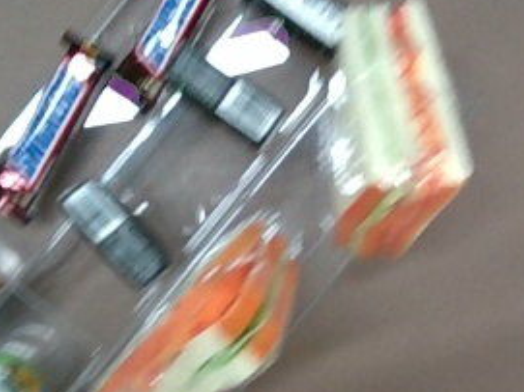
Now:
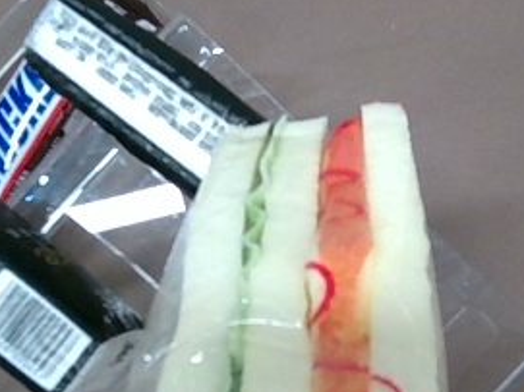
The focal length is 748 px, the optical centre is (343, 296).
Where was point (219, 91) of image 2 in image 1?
out of view
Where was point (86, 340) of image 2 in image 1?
[278, 112]
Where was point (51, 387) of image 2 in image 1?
[263, 135]
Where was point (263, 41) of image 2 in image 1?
out of view
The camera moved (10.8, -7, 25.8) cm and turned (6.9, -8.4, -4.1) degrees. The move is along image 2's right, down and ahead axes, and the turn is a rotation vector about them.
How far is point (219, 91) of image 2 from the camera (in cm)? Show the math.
In image 1: out of view, so can't triangulate
Depth by eye ≈ 21.3 cm
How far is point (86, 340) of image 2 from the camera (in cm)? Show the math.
In image 1: (278, 112)
Lens distortion: small
With the camera's turn undone = (278, 112) rotated by (-6.9, 8.4, 4.1) degrees = (398, 205)
Shift in x = 398 − 86 = 312 px
Pixels from centre = 398 − 343 = 55 px
Depth = (focal length × move right − pixels from centre × move ahead) ÷ shift = (748 × 10.8 − 55 × 25.8) ÷ 312 = (8078.4 − 1419) ÷ 312 = 6659.4 ÷ 312 = 21.3 cm
